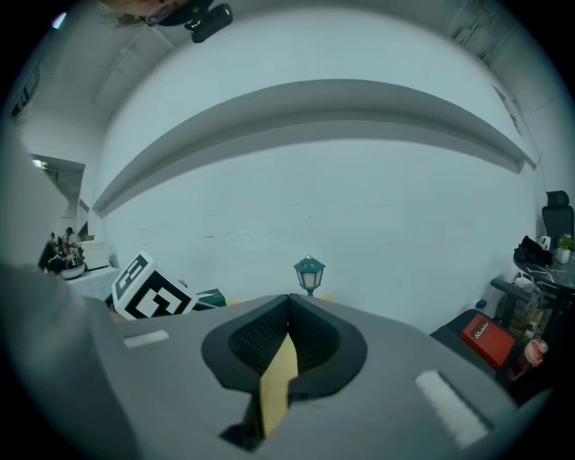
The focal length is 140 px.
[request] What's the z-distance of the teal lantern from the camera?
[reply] 0.311m.
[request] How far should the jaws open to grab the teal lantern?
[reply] 0.077m.
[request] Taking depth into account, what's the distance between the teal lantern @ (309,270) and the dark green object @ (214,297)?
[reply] 0.287m.
